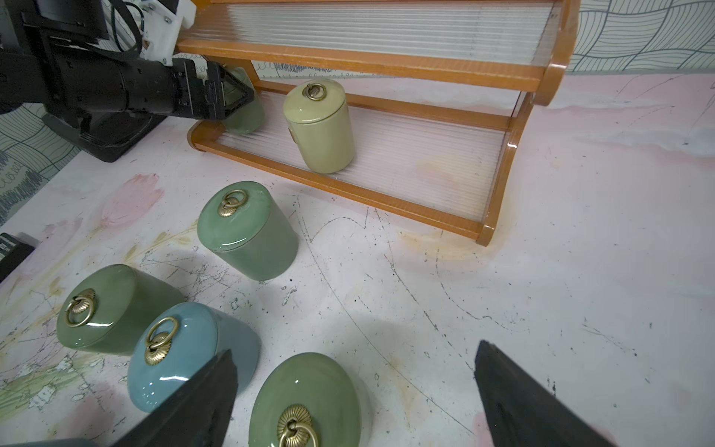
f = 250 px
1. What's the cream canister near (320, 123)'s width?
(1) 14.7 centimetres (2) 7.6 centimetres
(2)
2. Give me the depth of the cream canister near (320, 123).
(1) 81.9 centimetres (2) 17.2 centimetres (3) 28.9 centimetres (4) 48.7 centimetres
(3)
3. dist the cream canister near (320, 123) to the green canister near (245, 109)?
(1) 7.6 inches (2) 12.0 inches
(1)
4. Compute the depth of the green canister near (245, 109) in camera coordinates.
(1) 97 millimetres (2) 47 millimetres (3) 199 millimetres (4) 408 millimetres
(4)
